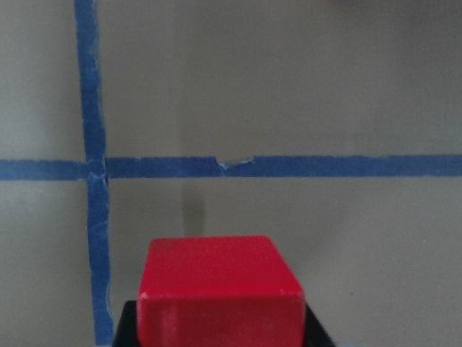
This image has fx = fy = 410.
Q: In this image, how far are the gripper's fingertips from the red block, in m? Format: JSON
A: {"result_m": 0.046}
